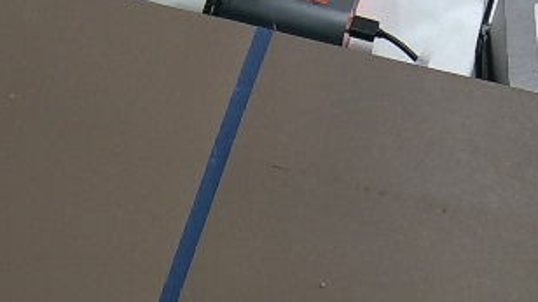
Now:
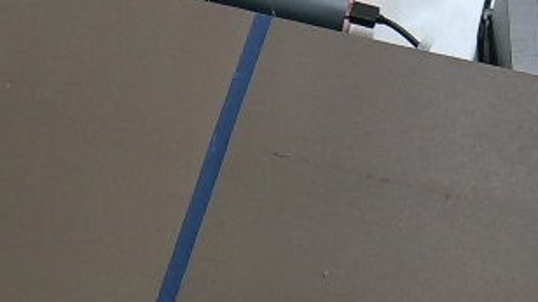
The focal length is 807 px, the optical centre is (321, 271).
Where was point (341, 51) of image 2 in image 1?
[340, 66]
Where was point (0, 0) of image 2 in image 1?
[5, 12]
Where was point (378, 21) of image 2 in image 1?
[377, 35]
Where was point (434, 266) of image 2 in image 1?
[430, 278]
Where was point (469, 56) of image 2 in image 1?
[466, 72]
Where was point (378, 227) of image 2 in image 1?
[375, 240]
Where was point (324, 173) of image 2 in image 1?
[322, 186]
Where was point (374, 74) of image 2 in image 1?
[373, 88]
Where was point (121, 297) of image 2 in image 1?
out of view
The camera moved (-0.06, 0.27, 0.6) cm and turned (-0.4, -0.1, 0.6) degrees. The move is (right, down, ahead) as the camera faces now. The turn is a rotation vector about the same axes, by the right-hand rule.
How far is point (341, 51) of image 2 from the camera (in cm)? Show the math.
In image 1: (340, 66)
Lens distortion: small
Corrected for the turn = (340, 66) rotated by (0.4, 0.1, -0.6) degrees = (339, 60)
Parallax in y = 60 − 51 = 9 px, too small to triangulate
Depth by eye ≈ 44.8 cm
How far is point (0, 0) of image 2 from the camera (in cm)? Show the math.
In image 1: (5, 12)
Lens distortion: small
Corrected for the turn = (5, 12) rotated by (0.4, 0.1, -0.6) degrees = (3, 9)
Parallax in y = 9 − 0 = 9 px, too small to triangulate
Depth by eye ≈ 46.6 cm
